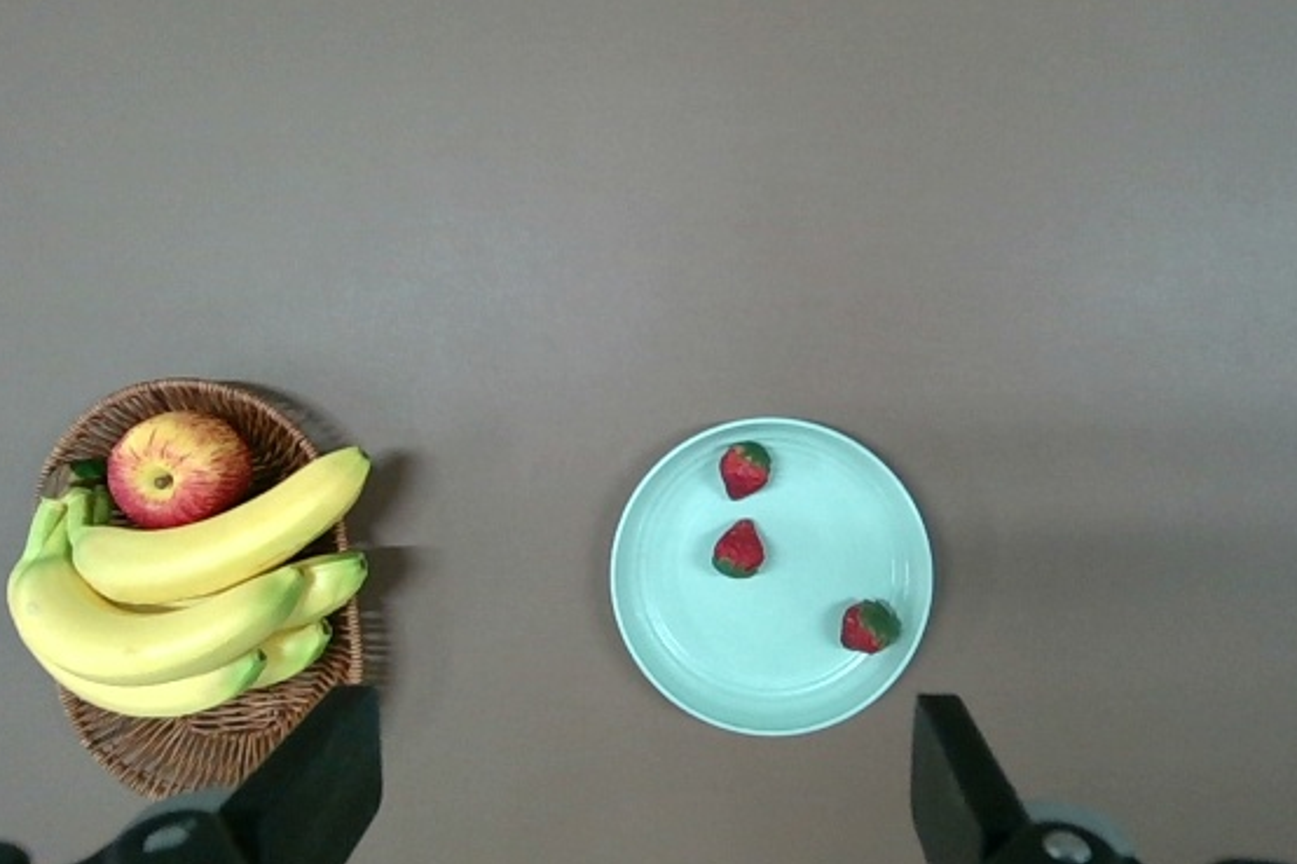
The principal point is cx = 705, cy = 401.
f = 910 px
Question: Write the position of the apple relative to the camera as x, y, z, in metres, using the axes x right, y down, z forward.
Answer: (-0.309, 0.039, 0.530)

